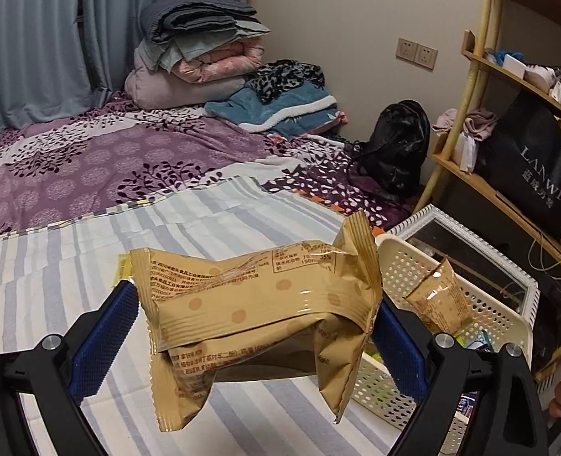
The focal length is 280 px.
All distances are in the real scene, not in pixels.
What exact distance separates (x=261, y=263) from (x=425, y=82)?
3.638ft

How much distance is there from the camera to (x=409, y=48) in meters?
0.845

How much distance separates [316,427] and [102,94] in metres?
1.504

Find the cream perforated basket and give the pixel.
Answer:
(490, 312)

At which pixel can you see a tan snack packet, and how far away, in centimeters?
(262, 317), 8.2 centimeters

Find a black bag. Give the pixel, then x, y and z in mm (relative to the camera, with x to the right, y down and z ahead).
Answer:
(399, 148), at (392, -247, 825)

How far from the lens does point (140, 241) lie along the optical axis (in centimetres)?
46.0

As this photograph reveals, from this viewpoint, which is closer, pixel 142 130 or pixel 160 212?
pixel 160 212

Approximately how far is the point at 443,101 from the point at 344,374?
3.578ft

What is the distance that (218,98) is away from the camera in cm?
122.5

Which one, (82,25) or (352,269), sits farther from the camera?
(82,25)

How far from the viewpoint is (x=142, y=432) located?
0.211 m

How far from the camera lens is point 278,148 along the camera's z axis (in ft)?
3.304

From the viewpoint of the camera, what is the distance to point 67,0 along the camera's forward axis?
2.090ft

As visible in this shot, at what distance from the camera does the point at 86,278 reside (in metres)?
0.361

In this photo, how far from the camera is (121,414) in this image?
0.220m

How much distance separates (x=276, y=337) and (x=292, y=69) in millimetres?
1298

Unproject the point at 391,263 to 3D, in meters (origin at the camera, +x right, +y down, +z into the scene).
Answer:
(0.162, 0.053, 0.387)

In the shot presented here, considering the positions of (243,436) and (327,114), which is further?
(327,114)

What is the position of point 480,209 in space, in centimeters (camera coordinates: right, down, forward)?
(75.1, -4.8, 85.4)

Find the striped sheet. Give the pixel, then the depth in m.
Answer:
(21, 317), 0.268 m
